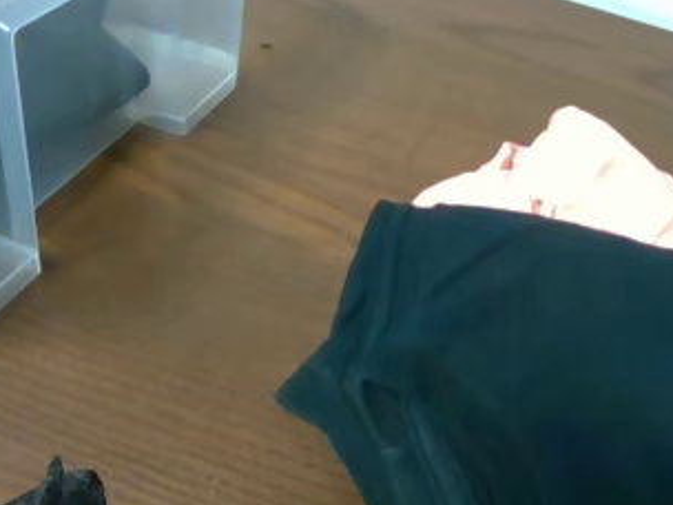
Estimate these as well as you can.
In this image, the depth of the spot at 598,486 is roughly 8.0 inches.
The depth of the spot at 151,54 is 13.5 inches.
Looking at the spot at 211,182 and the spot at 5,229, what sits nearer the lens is the spot at 5,229.
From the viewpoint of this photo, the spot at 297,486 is 9.4 inches away.
